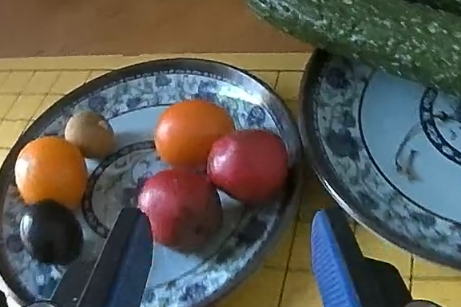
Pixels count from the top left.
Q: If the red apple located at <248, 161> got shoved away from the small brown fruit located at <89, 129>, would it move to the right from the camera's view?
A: Yes.
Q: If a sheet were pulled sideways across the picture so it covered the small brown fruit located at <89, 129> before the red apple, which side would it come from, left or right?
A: Left.
